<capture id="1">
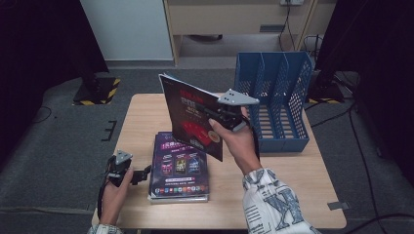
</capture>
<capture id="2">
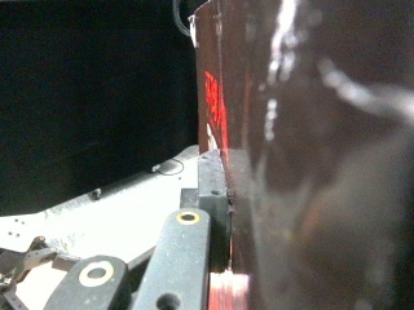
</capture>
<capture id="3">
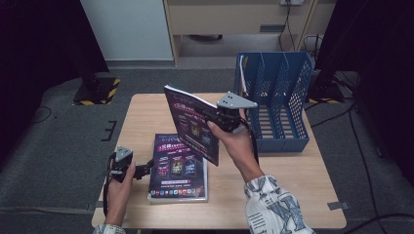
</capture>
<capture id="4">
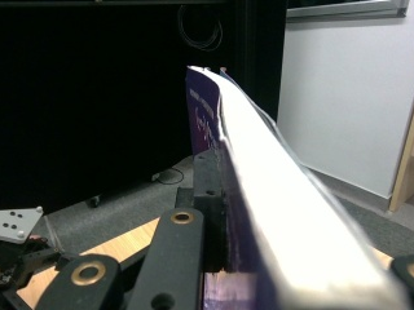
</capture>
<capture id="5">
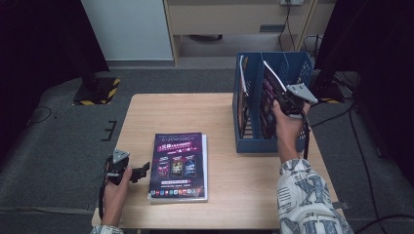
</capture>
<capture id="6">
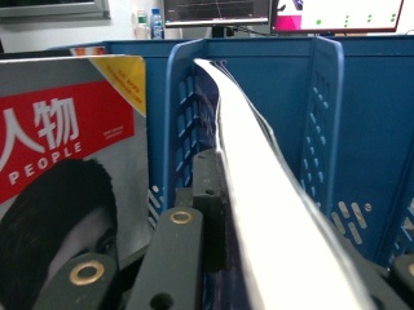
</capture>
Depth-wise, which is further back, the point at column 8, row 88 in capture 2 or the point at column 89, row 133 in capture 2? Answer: the point at column 89, row 133 in capture 2
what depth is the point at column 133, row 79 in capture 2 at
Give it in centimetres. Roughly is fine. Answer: 136 centimeters
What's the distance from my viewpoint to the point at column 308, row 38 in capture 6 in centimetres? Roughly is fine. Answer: 20 centimeters
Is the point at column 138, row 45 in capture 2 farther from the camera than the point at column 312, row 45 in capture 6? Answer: yes
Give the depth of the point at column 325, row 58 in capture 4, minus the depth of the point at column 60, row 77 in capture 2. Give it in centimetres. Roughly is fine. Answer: 30 centimeters
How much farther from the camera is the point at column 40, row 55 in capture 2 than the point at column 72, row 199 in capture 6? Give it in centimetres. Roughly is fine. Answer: 88 centimeters
